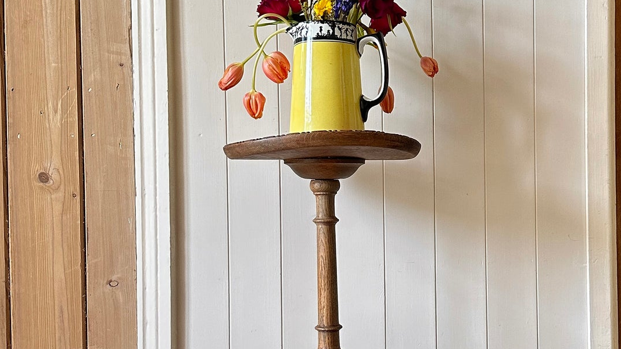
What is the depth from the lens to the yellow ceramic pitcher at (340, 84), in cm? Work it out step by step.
Edges: (338, 22), (338, 130)
True span across the view: about 17.8 cm
Apparent span = 130 - 22 = 108 px
Focal length: about 830 px
Distance = focal length * true span / apparent span = 830 * 17.8 / 108 = 136.8 cm
